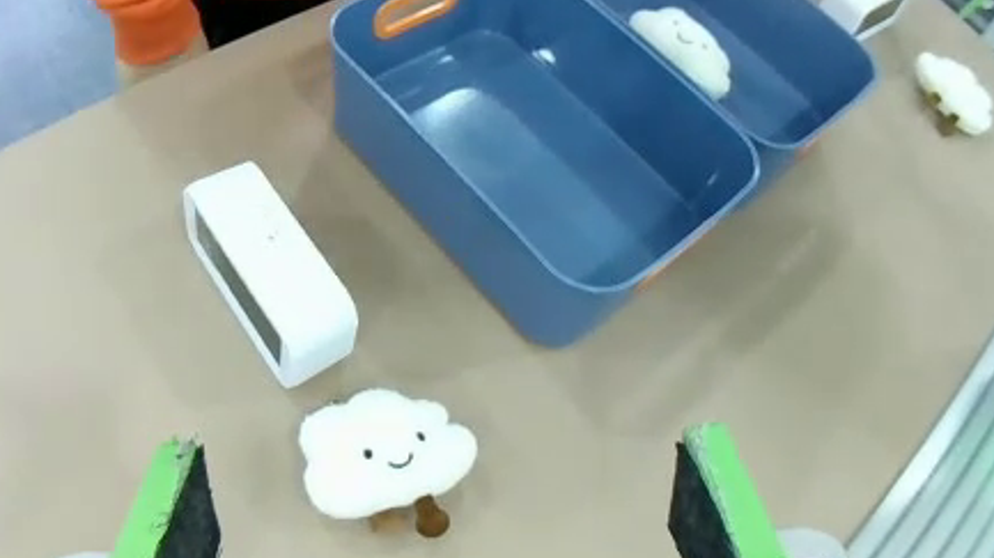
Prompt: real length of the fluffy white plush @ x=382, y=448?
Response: 0.097 m.

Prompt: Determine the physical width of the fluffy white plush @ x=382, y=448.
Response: 0.069 m.

